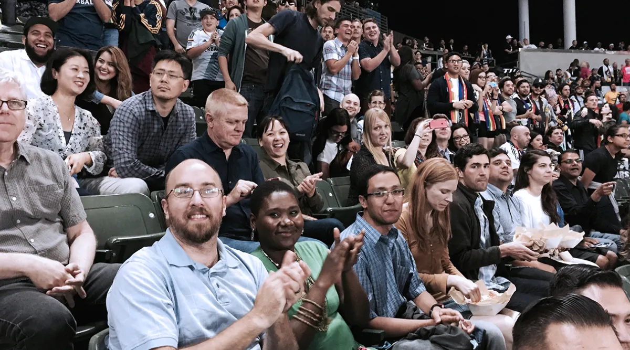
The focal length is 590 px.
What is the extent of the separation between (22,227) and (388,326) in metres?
1.44

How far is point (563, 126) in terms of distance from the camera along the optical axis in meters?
8.84

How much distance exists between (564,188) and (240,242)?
3.54 metres

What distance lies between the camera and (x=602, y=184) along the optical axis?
4672 millimetres

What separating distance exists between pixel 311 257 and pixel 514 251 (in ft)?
5.05

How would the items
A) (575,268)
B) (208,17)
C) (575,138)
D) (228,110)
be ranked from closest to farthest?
(575,268) → (228,110) → (208,17) → (575,138)

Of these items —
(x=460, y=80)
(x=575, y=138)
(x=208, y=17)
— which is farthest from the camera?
(x=575, y=138)

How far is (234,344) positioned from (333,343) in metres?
0.75

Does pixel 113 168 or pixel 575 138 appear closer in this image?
pixel 113 168

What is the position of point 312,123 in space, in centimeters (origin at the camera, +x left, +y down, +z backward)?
(2, -36, -411)

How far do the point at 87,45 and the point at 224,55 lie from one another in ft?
3.23

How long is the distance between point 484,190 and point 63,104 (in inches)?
97.7

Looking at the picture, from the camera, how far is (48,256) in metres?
2.07

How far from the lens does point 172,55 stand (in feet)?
10.5

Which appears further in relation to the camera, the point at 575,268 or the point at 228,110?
the point at 228,110

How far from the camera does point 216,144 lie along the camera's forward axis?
2891 mm

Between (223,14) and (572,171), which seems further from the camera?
(223,14)

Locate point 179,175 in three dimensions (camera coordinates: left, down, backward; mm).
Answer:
(425, 2, -1837)

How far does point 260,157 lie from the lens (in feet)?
11.6

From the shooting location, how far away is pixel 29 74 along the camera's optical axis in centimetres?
335

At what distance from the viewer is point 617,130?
5699 millimetres

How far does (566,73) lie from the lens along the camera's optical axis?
14.6m

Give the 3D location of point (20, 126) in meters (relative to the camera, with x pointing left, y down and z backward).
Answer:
(1.06, -0.17, -2.10)
